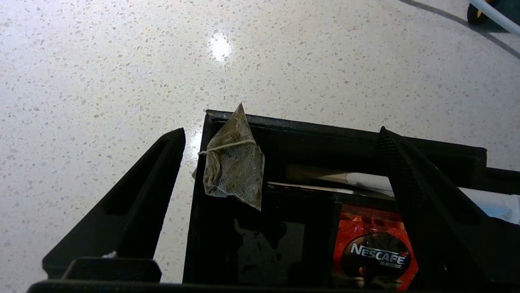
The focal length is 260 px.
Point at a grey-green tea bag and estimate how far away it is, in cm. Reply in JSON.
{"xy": [233, 164], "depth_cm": 13.3}
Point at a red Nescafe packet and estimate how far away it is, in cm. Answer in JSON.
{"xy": [373, 252], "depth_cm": 17.5}
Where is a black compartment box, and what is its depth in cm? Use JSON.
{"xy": [309, 130], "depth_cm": 15.3}
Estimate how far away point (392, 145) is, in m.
0.108
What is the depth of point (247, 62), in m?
0.260
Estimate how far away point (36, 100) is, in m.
0.239
